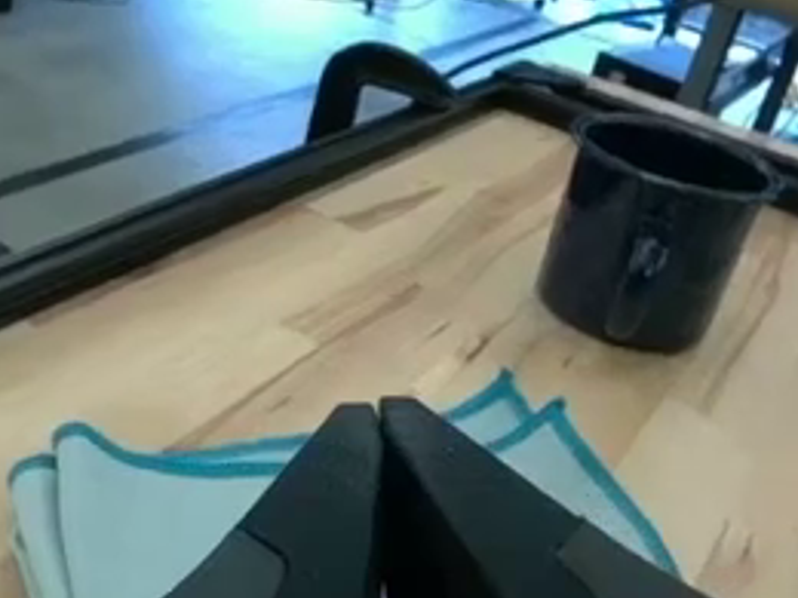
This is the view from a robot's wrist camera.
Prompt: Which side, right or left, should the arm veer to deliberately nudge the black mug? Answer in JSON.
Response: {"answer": "right"}

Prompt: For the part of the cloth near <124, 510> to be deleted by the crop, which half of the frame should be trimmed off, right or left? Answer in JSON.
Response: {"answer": "left"}

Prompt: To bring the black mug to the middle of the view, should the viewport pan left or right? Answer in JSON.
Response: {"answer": "right"}

